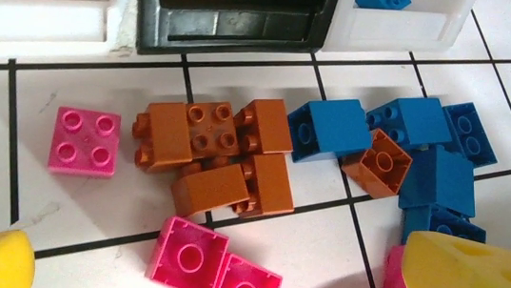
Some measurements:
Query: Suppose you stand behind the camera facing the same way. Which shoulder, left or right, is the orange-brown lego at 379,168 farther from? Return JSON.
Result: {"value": "left"}
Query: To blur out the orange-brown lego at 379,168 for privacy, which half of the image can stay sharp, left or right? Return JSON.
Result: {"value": "left"}
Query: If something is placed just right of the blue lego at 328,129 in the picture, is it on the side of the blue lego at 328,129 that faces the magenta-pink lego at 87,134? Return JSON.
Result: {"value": "no"}
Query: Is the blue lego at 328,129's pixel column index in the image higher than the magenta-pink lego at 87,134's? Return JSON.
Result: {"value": "yes"}
